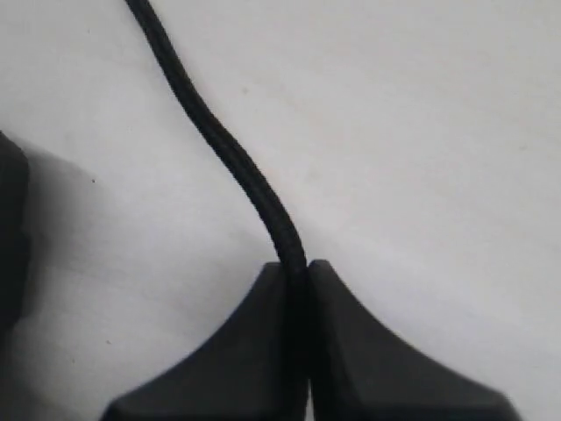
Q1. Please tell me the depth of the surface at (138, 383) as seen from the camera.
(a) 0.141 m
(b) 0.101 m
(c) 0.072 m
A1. a

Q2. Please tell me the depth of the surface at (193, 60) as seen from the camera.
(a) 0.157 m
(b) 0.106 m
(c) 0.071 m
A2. a

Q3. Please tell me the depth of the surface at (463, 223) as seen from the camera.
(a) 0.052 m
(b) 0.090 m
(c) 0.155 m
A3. c

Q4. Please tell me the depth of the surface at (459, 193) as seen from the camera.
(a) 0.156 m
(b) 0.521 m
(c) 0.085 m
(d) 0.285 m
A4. a

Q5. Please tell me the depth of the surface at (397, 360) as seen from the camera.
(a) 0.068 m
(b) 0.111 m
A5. a

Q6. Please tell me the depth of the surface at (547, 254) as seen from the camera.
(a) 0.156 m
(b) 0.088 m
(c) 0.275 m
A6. a

